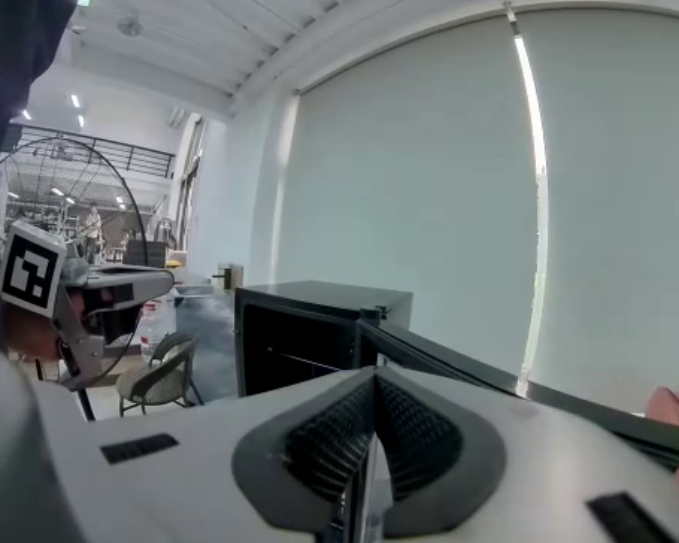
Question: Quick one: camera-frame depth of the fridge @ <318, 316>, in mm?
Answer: about 470 mm

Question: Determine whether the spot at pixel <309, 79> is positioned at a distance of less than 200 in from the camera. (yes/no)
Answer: yes

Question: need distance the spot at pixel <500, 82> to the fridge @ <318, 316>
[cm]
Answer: about 134.0 cm

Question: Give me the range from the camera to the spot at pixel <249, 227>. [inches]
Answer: about 73.7 in

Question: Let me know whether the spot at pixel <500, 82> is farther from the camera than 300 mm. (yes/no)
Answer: yes

